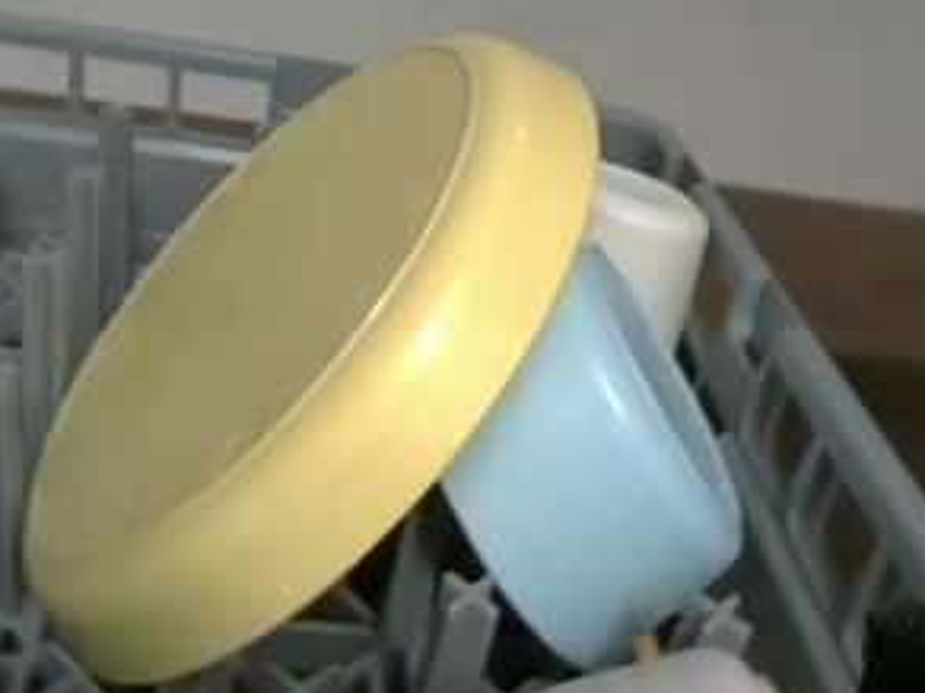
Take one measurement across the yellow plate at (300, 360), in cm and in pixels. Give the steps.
Real size ≈ 15.8 cm
Edge pixels: (73, 646), (542, 60)
Size in the image = √((542 − 73)² + (646 − 60)²) = 751 px
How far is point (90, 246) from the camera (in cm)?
34.7
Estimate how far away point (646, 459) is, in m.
0.23
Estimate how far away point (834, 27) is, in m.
0.61
